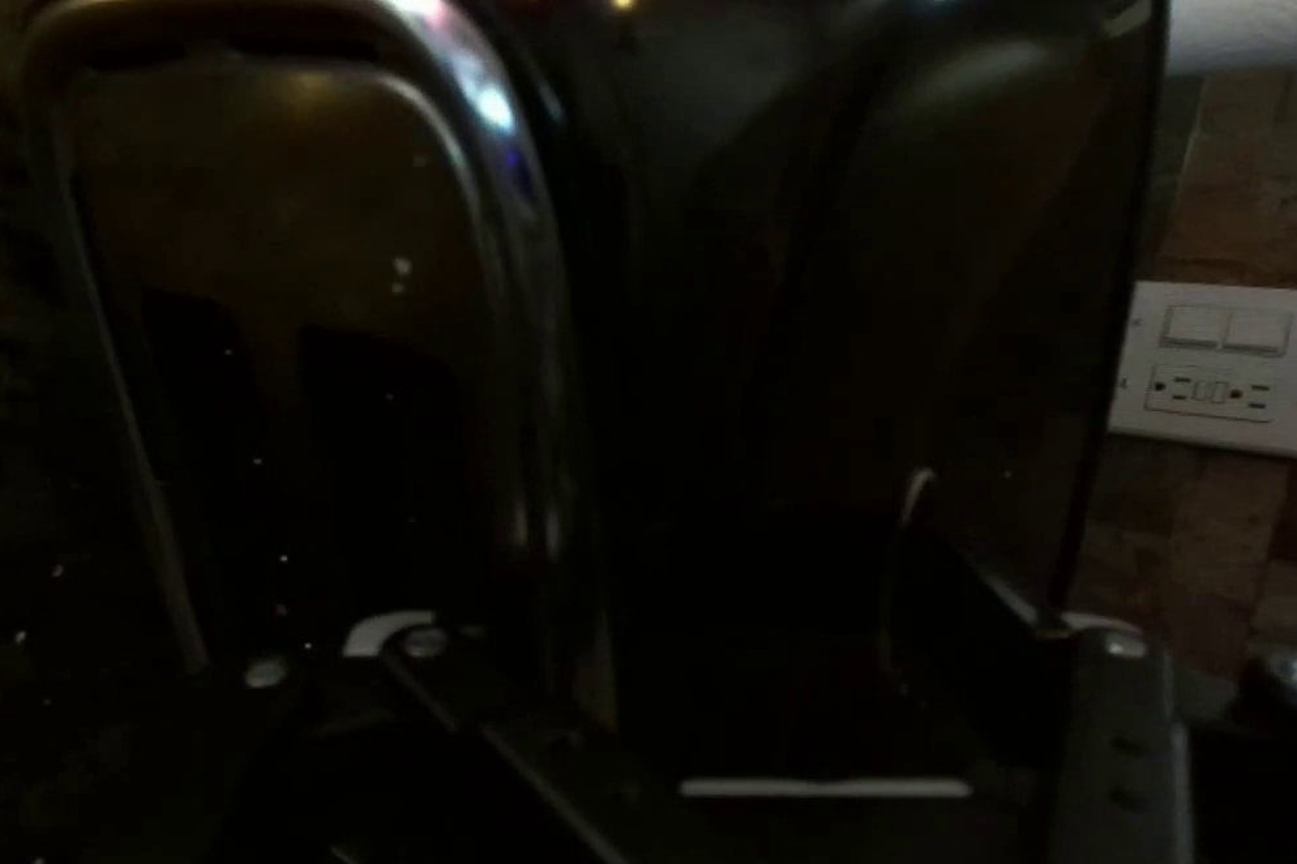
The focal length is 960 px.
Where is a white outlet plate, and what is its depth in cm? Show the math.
Position in the image: (1228, 371)
Opposite edges: (1212, 446), (1236, 286)
Apparent size = sqrt((1236 - 1212)^2 + (446 - 286)^2) = 162 px
True size ≈ 10.9 cm
Depth = focal length * true size / apparent size = 960 * 10.9 / 162 = 64.6 cm
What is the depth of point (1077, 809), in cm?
8.4
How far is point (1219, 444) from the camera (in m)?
0.598
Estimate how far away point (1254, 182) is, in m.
0.636
